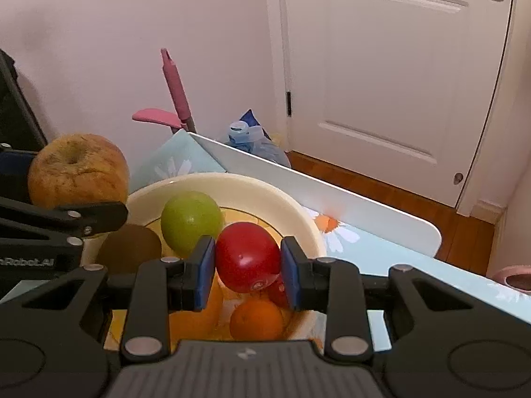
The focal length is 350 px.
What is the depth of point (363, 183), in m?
1.39
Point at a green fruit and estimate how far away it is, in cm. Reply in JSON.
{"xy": [191, 223], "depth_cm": 26.8}
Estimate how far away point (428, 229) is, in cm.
25.0
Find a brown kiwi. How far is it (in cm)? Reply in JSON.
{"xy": [130, 248], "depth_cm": 26.1}
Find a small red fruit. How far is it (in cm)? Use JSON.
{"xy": [248, 258], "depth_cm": 13.0}
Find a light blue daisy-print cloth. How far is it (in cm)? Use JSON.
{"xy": [468, 277], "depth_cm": 23.8}
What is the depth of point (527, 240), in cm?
69.9
